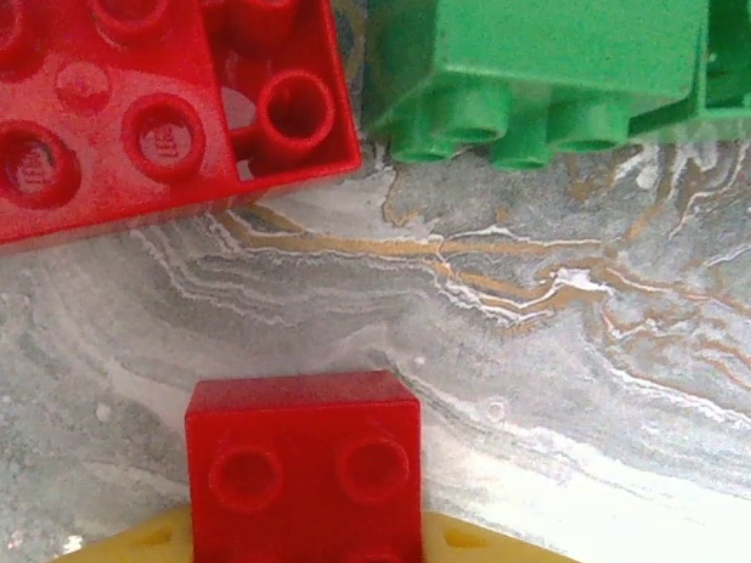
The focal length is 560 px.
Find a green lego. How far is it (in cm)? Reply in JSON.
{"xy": [532, 73], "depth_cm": 6.1}
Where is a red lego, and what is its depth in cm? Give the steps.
Position in the image: (307, 462)
Edge pixels: (193, 528), (418, 523)
Apparent size = √((418 - 193)² + (528 - 523)²) = 225 px
Real size ≈ 3.0 cm
Depth = focal length × real size / apparent size = 560 × 3.0 / 225 = 7.5 cm
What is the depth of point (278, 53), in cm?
7.3
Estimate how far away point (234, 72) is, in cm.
7.7
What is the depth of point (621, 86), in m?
0.063
